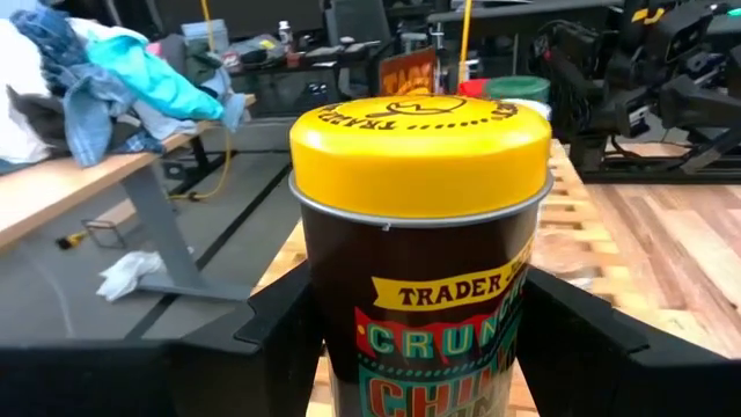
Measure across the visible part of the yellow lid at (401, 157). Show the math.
Physical span: about 4.6 cm
Edge pixels: (292, 157), (547, 157)
Apparent span = 547 - 292 = 255 px
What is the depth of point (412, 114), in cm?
7.1
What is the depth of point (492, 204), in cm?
6.1
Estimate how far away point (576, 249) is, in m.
0.272
